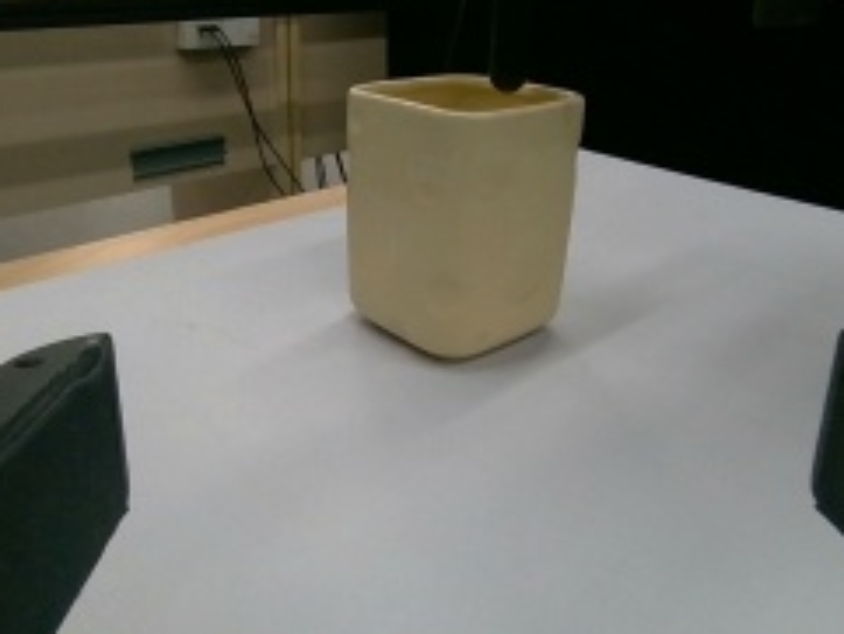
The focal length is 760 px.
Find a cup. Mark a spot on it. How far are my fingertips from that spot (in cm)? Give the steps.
Where the fingertips would meet: at (451, 370), depth ≈ 11.4 cm
Cup: at (460, 215), depth ≈ 29.9 cm
Forward = object depth - fingertip depth = 29.9 - 11.4 = 18.5 cm
Right of the fingertips ≈ 1.9 cm
Down from the fingertips ≈ -4.8 cm
Straight-line distance = √(forward² + right² + down²) = √(18.5² + 1.9² + (-4.8)²) = 19.2 cm
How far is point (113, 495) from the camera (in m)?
0.094
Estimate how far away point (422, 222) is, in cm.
30.9
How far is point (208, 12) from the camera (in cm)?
118.5
